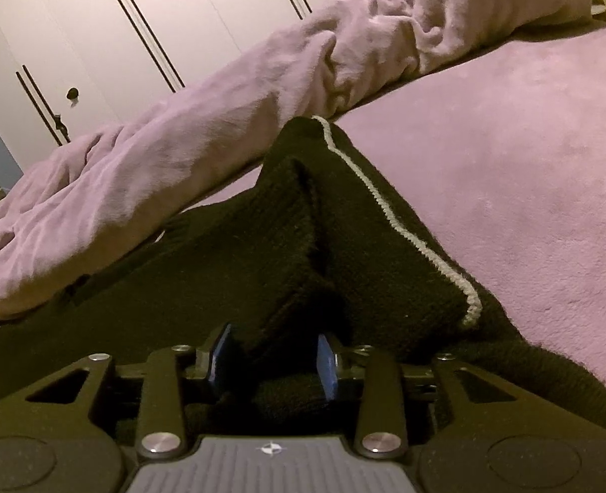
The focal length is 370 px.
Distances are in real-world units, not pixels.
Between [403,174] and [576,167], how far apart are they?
0.121 m

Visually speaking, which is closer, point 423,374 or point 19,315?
point 423,374

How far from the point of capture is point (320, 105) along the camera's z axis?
17.33 inches

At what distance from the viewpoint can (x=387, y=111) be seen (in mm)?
373

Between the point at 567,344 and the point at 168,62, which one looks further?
the point at 168,62

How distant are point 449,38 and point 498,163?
0.957 ft

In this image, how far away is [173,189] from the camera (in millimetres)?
426

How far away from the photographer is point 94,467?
0.044m

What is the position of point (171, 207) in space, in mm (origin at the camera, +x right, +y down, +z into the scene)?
(-160, -47, 435)

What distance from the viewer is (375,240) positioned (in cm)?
14.5

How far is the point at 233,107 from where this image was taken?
41.9 centimetres

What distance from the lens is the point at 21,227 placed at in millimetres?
494

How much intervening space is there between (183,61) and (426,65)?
5.710 feet

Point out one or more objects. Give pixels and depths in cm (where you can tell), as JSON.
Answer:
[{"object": "long rolled purple blanket", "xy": [217, 132], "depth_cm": 41.9}, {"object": "garment", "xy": [292, 232]}]

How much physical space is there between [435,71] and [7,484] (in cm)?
51.9

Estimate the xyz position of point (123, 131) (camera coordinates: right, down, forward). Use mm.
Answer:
(-422, -274, 785)

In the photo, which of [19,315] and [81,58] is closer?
[19,315]

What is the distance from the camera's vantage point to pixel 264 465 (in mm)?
52
